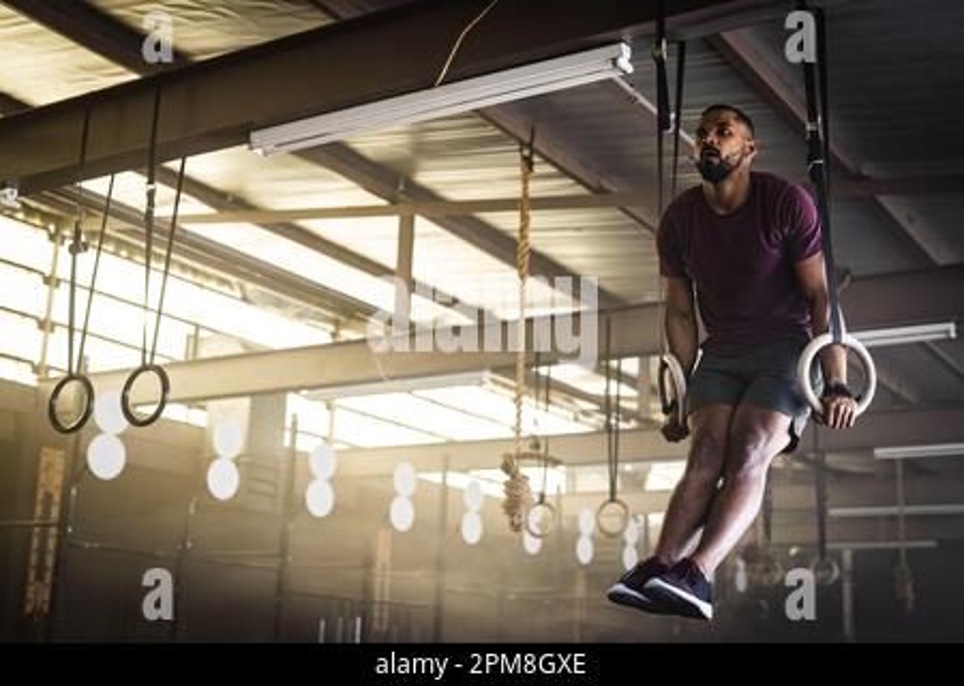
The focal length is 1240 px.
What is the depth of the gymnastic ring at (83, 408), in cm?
494.9
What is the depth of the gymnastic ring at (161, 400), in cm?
481.2
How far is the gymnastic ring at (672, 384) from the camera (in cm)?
286.5
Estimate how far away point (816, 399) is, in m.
2.637
